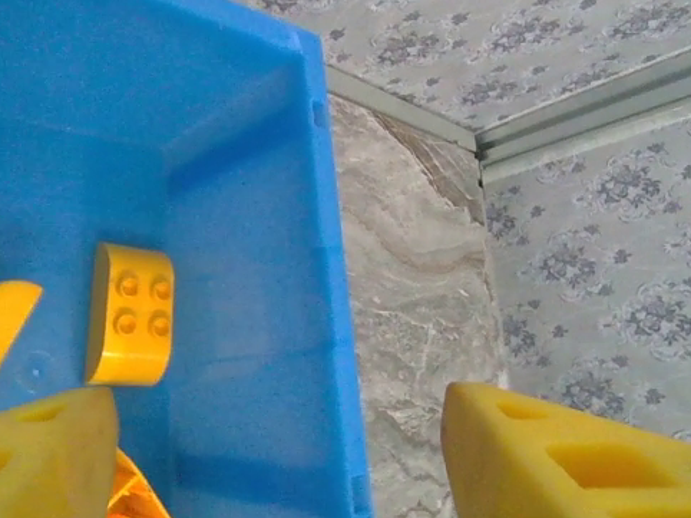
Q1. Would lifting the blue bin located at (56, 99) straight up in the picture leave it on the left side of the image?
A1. yes

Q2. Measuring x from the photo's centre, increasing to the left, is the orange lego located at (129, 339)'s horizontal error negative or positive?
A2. positive

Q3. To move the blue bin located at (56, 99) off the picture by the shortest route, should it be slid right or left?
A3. left

